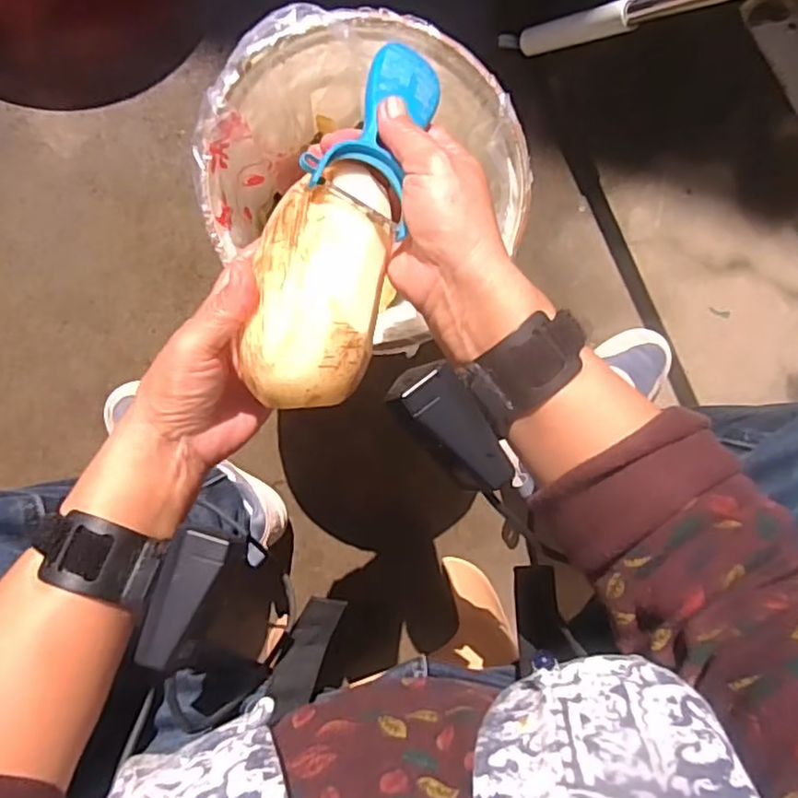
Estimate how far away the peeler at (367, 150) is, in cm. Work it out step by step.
Endpoints: (410, 48), (309, 187)
Actual span ≈ 9.5 cm
Span in the image = √((410 − 309)² + (187 − 48)²) = 172 px
Focal length ≈ 650 px
Distance from the camera = focal length × actual span ÷ span in the image = 650 × 9.5 ÷ 172 = 35.9 cm
